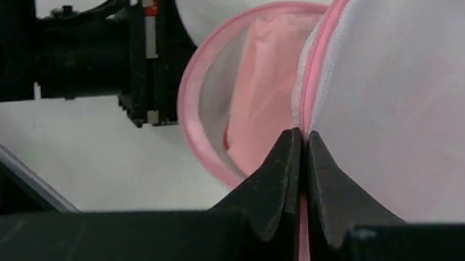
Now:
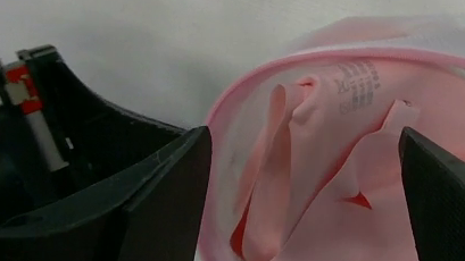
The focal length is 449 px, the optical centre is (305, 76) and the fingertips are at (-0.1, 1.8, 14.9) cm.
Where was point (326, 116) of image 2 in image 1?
[277, 38]
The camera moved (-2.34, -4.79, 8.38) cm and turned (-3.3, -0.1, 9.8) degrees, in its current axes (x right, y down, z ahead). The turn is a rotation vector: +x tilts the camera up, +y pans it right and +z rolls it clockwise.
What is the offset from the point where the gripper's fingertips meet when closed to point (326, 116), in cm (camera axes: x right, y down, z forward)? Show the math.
In image 1: (277, 38)
Lens distortion: small
Without the rotation = (277, 38) rotated by (3.3, 0.1, -9.8) degrees = (269, 17)
Shift in y = 17 - 116 = -99 px
Pixels from centre = 17 - 76 = -59 px
Depth = (focal length * move down - pixels from centre * move ahead) / shift = (449 * (-4.79) - (-59) * 8.38) / (-99) = (-2150.71 - (-494.42)) / (-99) = -1656.29 / (-99) = 16.7 cm
Right of the camera = (x - centre x) * depth / focal length = (326 - 305) * 16.7 / 449 = 0.8 cm
Down from the camera = (y - centre y) * depth / focal length = (116 - 76) * 16.7 / 449 = 1.5 cm
From the fingertips = (right, down, depth) - fingertips = (0.8, 1.5, 16.7) - (-0.1, 1.8, 14.9) = (0.9, -0.3, 1.8) cm
Is that point where the fingertips would close? maybe
